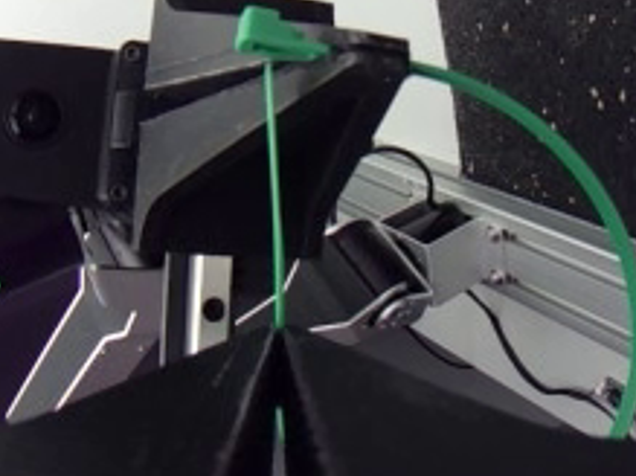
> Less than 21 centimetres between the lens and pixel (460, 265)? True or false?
False.
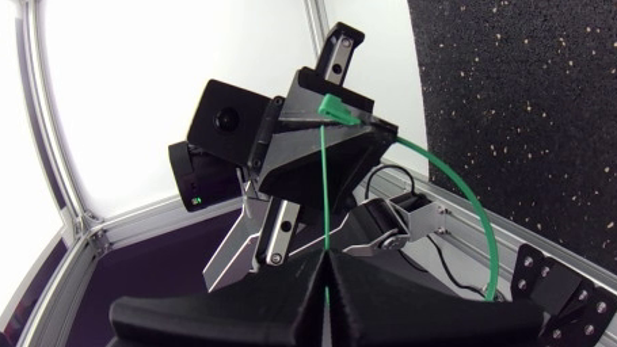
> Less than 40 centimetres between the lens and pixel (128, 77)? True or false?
False.
